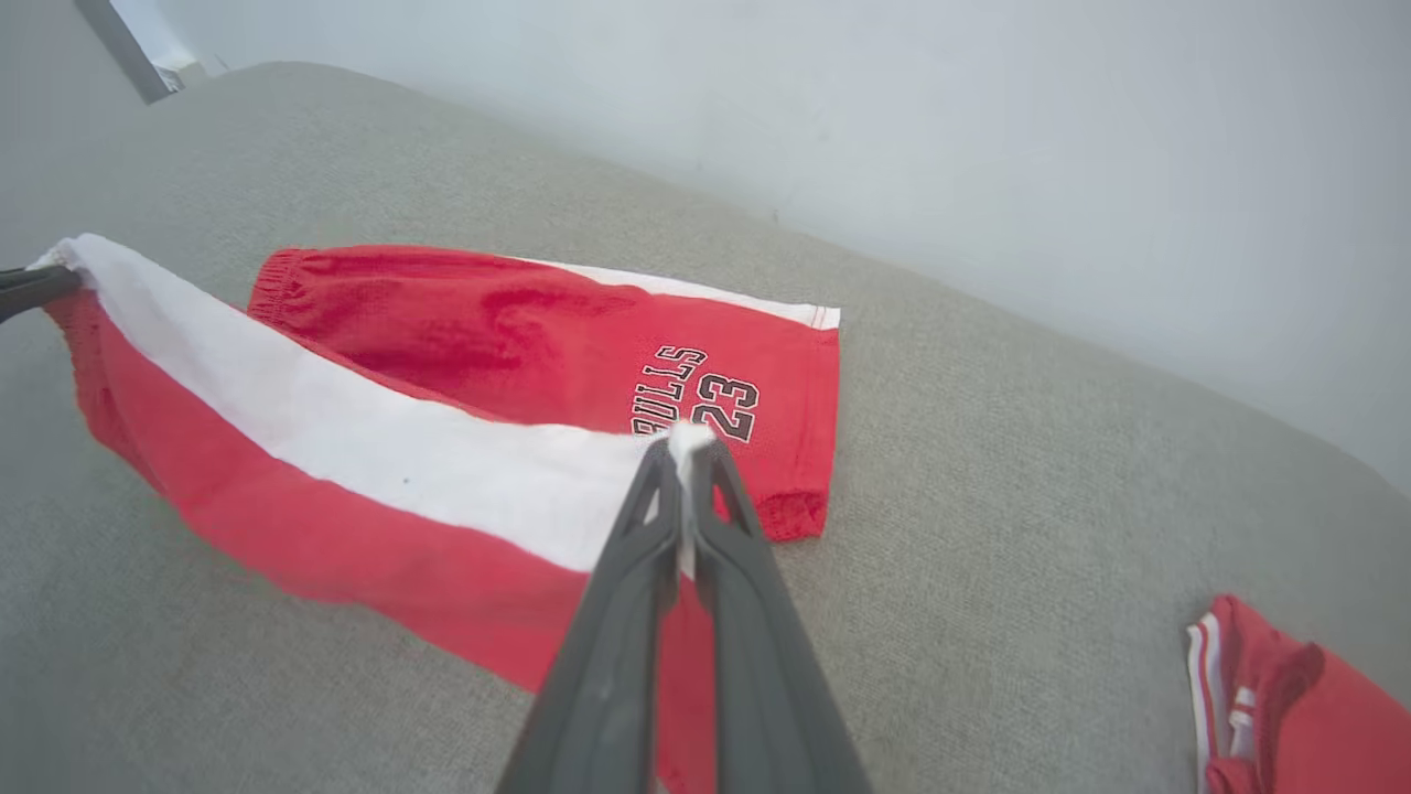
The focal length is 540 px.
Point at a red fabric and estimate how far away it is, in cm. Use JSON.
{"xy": [546, 345], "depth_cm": 29.4}
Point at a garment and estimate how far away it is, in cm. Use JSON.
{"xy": [1301, 726], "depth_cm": 19.0}
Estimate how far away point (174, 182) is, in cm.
37.5
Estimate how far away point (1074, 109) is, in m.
0.39
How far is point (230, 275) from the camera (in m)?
0.33
